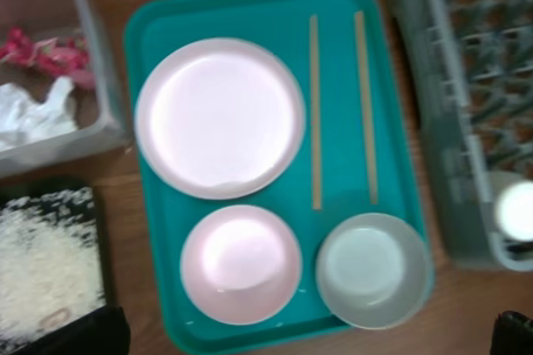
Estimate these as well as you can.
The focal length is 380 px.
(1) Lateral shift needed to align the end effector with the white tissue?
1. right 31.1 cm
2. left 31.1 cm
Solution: 2.
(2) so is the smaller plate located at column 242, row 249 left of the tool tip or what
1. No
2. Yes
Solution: 2.
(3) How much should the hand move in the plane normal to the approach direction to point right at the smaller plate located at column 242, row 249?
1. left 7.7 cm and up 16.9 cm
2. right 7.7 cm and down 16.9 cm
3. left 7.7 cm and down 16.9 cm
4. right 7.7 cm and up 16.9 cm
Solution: 3.
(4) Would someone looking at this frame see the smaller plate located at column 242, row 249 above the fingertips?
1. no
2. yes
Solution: 2.
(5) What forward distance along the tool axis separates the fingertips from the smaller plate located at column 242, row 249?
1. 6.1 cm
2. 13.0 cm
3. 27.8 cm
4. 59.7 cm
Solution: 3.
